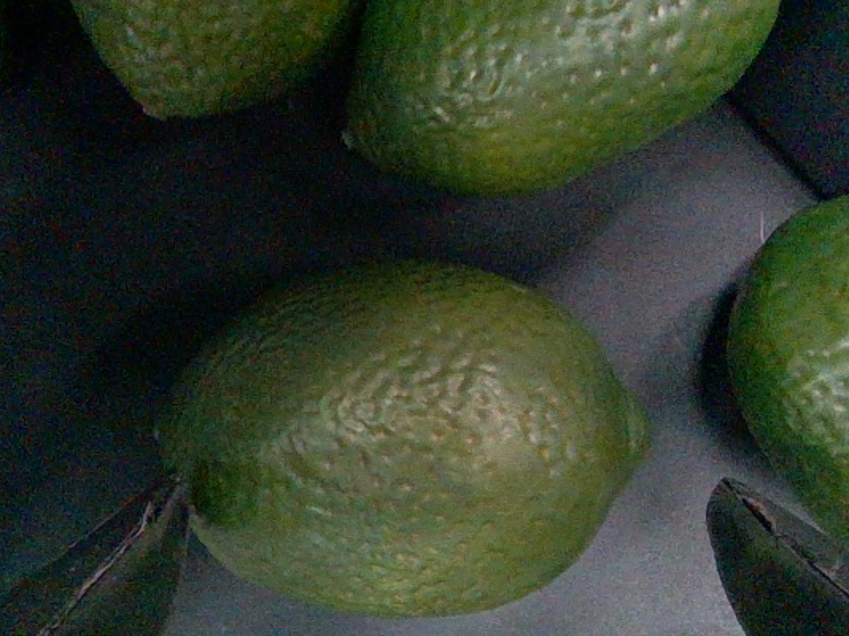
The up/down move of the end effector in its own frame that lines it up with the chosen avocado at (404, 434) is 1.3 cm up.
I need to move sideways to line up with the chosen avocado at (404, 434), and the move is 0.7 cm left.
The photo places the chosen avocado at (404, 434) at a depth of 9.2 cm.
